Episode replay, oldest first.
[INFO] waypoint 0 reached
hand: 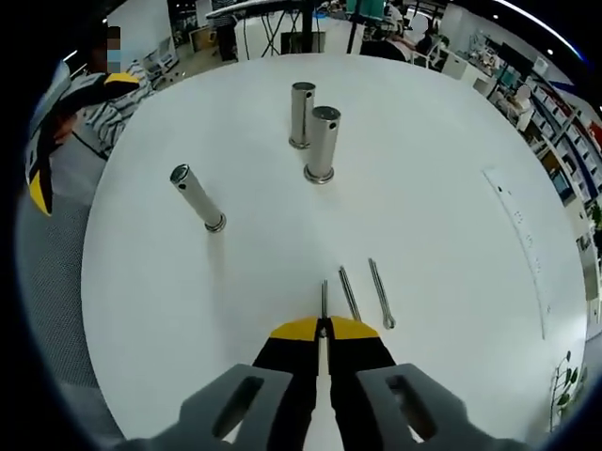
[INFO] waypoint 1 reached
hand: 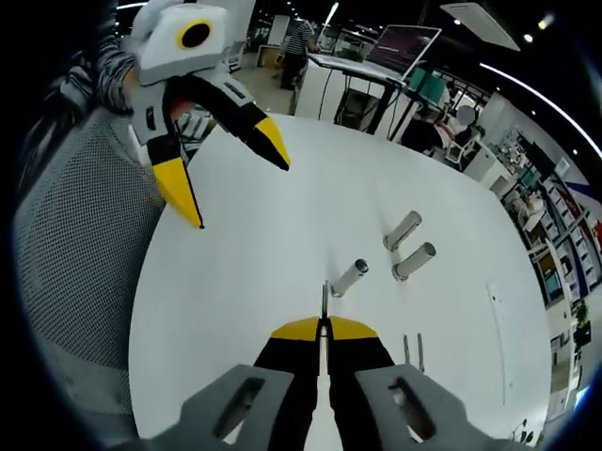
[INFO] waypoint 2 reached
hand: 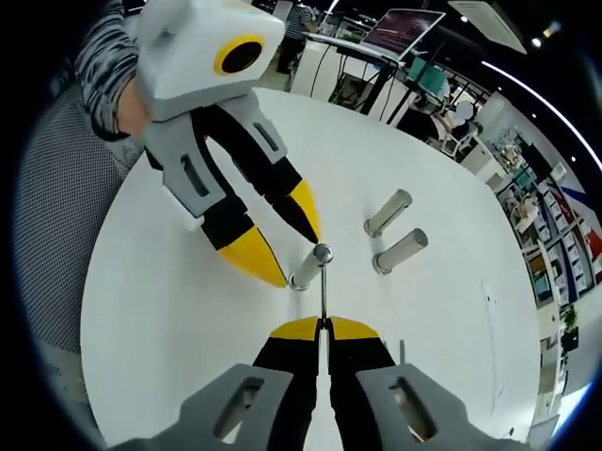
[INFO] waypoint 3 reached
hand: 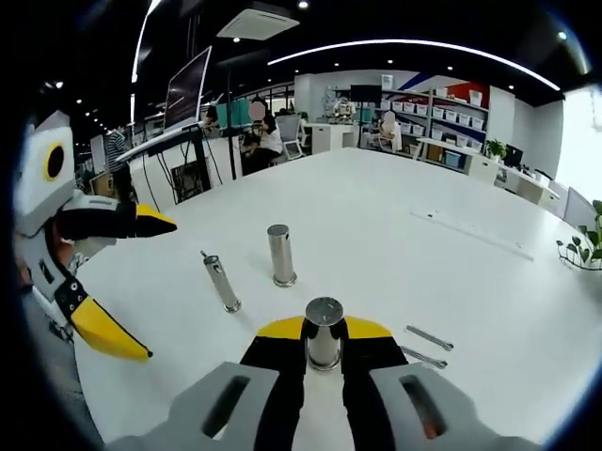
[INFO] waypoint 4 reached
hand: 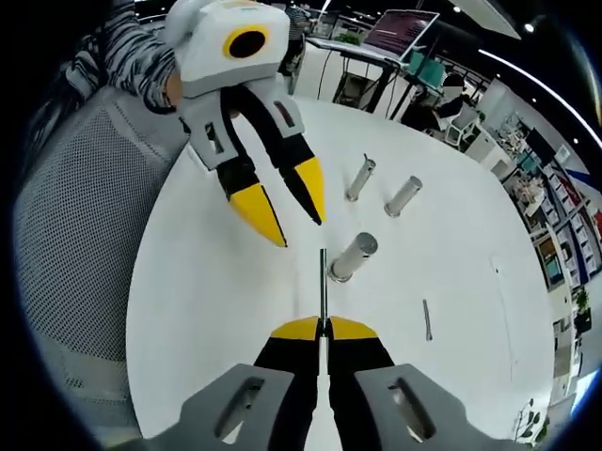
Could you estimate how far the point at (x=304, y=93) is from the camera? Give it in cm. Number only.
163.5
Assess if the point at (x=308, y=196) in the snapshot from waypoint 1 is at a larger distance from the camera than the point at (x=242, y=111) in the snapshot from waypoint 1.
Yes.
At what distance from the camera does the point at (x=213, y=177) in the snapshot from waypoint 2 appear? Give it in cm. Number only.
9.6
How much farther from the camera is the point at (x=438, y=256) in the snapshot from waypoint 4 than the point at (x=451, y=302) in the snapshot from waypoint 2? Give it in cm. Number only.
3.4
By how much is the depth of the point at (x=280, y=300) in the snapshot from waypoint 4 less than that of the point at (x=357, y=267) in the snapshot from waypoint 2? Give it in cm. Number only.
2.7
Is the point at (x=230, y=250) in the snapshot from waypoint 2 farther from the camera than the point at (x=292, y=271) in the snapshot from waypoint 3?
No.
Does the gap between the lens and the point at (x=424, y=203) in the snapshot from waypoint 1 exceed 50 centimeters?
No.
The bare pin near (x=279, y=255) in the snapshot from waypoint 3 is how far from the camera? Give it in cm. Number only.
18.2
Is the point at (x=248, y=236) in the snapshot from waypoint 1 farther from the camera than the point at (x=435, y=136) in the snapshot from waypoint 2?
No.
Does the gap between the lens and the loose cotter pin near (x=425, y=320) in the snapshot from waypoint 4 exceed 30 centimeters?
No.
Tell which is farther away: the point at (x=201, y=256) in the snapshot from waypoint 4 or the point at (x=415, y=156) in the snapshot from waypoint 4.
point at (x=415, y=156) in the snapshot from waypoint 4
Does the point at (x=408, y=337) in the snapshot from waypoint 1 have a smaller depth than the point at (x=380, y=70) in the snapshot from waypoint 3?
Yes.
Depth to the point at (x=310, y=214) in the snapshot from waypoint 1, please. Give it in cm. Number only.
26.8
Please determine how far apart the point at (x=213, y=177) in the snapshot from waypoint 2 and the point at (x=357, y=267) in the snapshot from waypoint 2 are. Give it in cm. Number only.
15.9
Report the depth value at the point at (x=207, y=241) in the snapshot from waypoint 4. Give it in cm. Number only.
18.4
